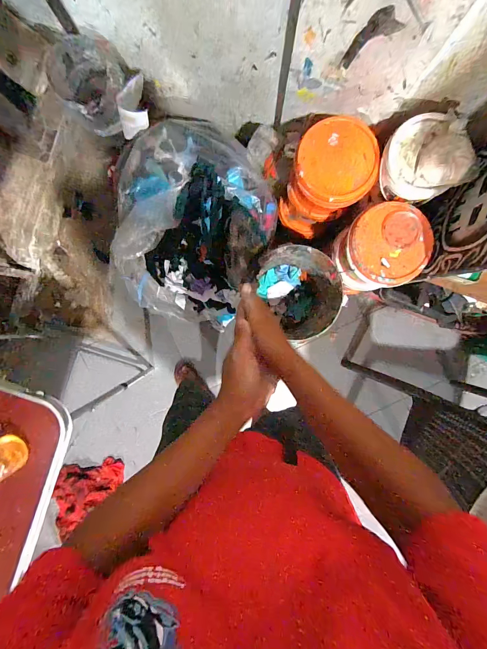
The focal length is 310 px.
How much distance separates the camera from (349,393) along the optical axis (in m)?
1.259

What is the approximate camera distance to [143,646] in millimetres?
186

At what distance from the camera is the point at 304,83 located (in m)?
0.815

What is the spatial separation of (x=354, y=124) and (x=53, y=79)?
1063 mm

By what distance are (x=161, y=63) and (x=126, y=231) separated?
2.023ft

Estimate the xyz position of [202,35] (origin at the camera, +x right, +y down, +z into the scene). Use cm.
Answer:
(-12.2, -85.9, 91.3)

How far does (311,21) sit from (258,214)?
45.1 centimetres

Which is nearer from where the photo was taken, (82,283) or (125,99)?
(125,99)

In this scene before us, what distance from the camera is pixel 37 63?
106.5 cm

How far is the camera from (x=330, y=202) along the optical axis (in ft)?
2.752

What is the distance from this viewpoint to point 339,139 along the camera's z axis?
2.647 ft

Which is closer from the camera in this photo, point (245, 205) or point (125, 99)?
point (245, 205)

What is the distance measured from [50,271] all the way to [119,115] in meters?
0.684

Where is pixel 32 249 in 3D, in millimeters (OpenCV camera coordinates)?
(-842, -299, 1229)

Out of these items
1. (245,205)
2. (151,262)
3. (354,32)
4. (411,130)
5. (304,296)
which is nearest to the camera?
(354,32)

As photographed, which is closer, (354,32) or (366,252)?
(354,32)

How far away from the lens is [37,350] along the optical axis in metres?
1.283

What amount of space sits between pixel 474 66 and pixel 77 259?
142.0cm

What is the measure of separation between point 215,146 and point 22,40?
2.348ft

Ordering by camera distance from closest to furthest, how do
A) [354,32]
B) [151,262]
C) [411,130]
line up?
1. [354,32]
2. [411,130]
3. [151,262]

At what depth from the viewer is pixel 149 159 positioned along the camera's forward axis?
3.383ft

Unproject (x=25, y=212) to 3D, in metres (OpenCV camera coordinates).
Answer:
(-0.828, -0.427, 1.169)

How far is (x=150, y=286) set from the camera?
1.117 m
